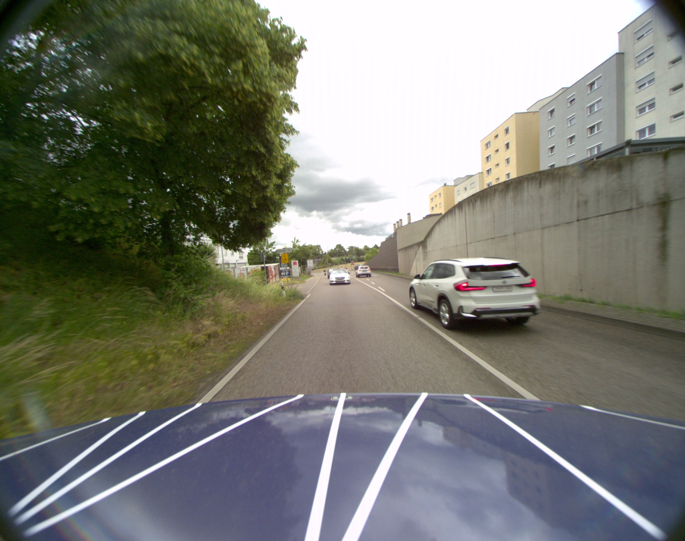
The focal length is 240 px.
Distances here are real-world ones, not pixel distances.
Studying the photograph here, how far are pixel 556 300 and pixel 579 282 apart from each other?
3.88 m

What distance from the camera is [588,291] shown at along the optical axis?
21.6ft

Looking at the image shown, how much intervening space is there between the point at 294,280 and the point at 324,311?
23480mm

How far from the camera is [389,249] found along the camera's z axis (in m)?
42.3

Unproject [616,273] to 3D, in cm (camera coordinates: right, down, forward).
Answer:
(658, 1, 579)

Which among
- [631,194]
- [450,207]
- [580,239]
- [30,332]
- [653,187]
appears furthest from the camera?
[450,207]

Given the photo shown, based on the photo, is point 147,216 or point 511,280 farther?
point 147,216

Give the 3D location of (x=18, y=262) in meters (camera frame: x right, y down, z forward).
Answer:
(-6.67, -0.21, 4.93)

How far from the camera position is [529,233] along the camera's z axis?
8.52m

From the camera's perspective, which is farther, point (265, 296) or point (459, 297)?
point (265, 296)

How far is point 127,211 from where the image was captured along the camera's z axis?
5.57m

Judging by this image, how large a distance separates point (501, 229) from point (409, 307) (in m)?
5.75

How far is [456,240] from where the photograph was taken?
1433 centimetres

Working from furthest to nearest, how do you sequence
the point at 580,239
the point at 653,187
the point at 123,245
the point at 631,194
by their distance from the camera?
1. the point at 123,245
2. the point at 580,239
3. the point at 631,194
4. the point at 653,187

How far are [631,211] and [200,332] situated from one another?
9.81 meters

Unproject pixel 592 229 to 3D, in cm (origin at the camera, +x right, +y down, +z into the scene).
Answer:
(650, -114, 628)

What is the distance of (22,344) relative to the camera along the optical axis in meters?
3.34

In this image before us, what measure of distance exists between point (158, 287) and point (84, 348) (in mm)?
2917

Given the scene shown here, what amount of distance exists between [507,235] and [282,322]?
30.5 ft

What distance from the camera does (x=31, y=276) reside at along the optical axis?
4.76 m

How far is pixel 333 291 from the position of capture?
16746 millimetres

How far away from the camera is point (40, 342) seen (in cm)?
357

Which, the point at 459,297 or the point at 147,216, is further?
the point at 147,216
